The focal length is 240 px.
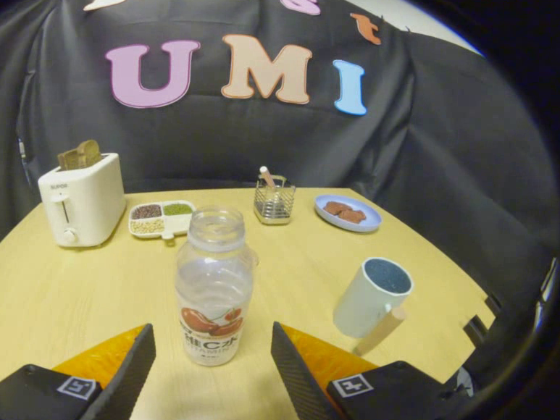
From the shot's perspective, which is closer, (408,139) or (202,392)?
(202,392)

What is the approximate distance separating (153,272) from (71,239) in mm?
184

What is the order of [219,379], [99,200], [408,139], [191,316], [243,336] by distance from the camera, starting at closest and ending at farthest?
[191,316]
[219,379]
[243,336]
[99,200]
[408,139]

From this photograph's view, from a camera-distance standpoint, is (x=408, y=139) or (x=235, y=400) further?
(x=408, y=139)

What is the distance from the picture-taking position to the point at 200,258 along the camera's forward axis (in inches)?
5.83

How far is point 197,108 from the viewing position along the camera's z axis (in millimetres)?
716

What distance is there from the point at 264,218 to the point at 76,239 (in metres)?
0.416

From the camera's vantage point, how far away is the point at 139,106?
0.617 m

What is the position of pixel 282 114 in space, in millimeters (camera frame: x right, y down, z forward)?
(32, -424, 855)

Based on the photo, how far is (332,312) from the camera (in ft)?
1.096

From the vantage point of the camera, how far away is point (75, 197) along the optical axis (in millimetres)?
286

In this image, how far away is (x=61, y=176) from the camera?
271 millimetres

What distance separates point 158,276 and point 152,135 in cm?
60.3

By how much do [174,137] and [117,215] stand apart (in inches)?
16.63

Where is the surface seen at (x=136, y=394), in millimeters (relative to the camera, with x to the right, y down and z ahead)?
(-61, 101, 63)

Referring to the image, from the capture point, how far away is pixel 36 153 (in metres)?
0.465

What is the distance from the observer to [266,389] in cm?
19.2

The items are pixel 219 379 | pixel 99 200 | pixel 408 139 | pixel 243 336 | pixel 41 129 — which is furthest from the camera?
pixel 408 139

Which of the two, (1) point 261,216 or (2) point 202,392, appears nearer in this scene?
(2) point 202,392

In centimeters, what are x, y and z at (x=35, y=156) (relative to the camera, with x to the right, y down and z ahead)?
(-79.9, -26.4, 46.7)

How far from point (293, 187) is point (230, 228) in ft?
1.370

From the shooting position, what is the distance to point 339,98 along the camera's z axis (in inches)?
36.42

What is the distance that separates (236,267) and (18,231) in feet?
2.056
